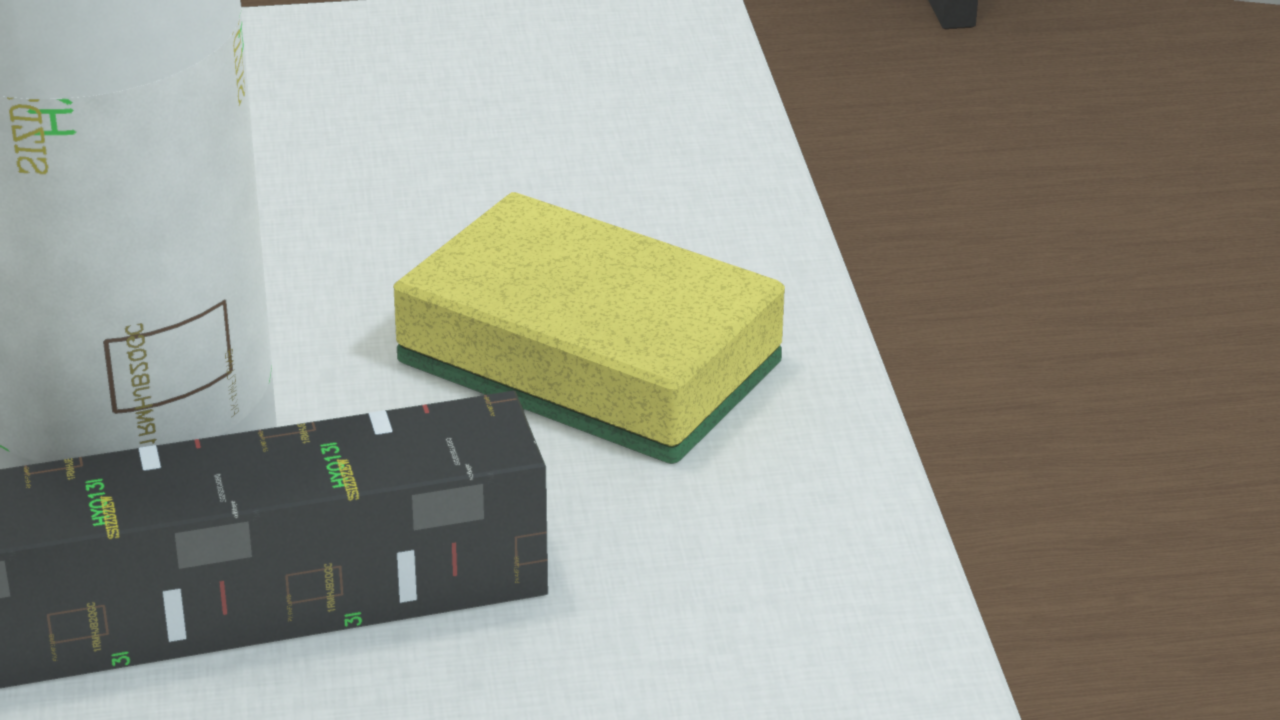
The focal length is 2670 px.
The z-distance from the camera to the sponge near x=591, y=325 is 80.6 centimetres.
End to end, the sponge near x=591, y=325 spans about 11.3 centimetres.
